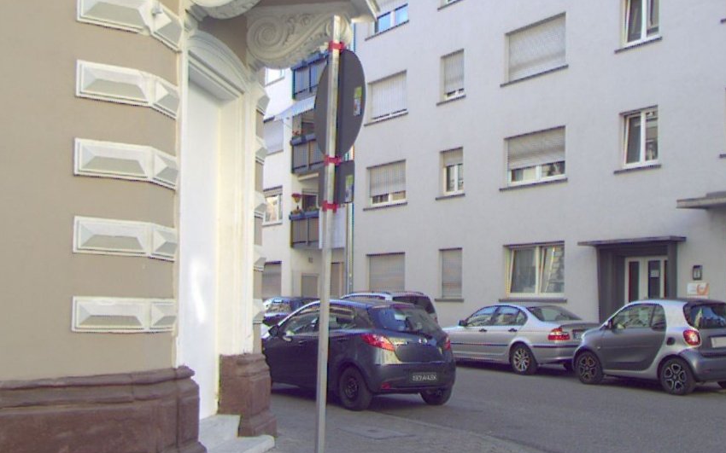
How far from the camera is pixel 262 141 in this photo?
28.5ft

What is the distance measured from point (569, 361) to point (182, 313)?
9918mm

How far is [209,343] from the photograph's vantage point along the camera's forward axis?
818cm

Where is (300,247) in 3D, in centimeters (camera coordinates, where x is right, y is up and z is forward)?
(-245, -81, 3255)

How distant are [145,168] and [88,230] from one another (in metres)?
0.64

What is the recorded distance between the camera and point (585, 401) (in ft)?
37.9

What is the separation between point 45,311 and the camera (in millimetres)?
5795

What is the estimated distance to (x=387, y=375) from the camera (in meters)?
11.0

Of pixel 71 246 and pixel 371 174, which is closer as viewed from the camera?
pixel 71 246

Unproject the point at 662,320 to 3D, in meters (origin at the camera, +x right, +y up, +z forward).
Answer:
(4.97, -1.52, 14.00)

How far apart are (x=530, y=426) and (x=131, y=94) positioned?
5919 mm

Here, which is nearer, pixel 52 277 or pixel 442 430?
pixel 52 277

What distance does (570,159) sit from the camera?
820 inches

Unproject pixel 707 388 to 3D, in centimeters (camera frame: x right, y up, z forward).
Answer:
(561, -255, 1366)

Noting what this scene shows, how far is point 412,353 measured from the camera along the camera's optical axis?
11.3m

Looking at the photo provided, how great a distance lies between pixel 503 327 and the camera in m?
17.4

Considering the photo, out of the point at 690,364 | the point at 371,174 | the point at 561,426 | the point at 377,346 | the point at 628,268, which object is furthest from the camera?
the point at 371,174

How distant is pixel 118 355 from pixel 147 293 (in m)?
0.51

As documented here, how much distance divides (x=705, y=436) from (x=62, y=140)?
23.4 ft

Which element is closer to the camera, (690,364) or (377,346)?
(377,346)

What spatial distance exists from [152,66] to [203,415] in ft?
10.6

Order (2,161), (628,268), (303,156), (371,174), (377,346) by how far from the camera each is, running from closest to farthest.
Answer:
1. (2,161)
2. (377,346)
3. (628,268)
4. (371,174)
5. (303,156)

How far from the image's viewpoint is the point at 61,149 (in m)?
5.95
